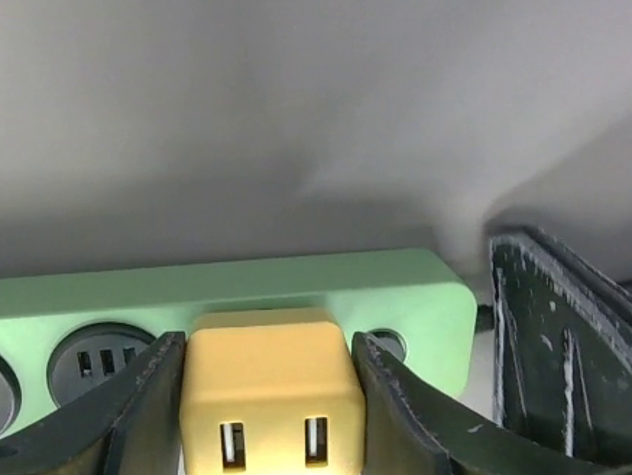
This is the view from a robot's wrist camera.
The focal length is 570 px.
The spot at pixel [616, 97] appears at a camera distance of 18.0 cm.
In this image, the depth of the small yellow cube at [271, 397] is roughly 12.2 cm.
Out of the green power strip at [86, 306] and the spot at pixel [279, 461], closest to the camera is the spot at pixel [279, 461].
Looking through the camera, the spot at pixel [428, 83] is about 17.0 cm away.
